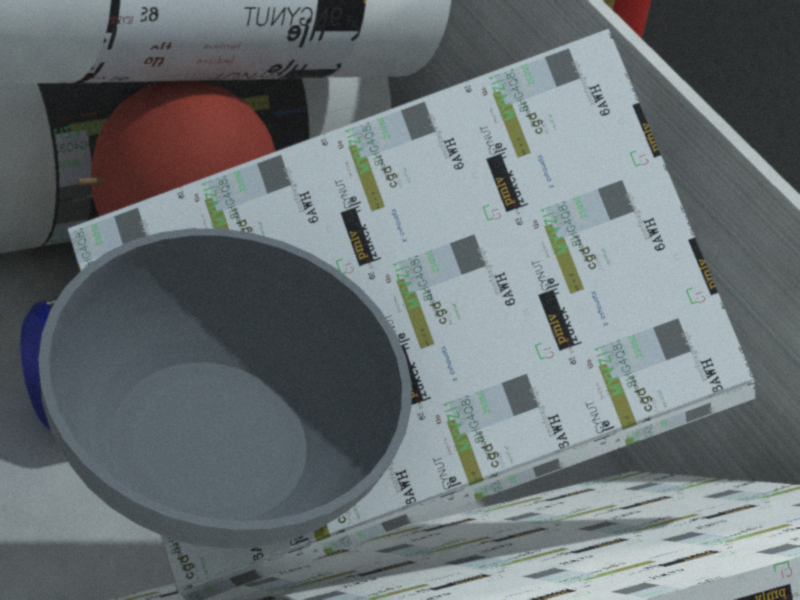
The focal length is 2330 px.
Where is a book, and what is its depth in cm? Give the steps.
Position in the image: (484, 284)
Edge pixels: (334, 130), (471, 501)
Apparent size = √((471 − 334)² + (501 − 130)²) = 395 px
Real size ≈ 13.3 cm
Depth = focal length × real size ÷ apparent size = 2330 × 13.3 ÷ 395 = 78.5 cm
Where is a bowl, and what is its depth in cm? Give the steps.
Position in the image: (223, 386)
Edge pixels: (41, 388), (410, 388)
Apparent size = 410 − 41 = 369 px
Real size ≈ 11.2 cm
Depth = focal length × real size ÷ apparent size = 2330 × 11.2 ÷ 369 = 70.7 cm
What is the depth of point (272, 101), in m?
0.986
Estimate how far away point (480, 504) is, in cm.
91.0
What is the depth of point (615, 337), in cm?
73.7
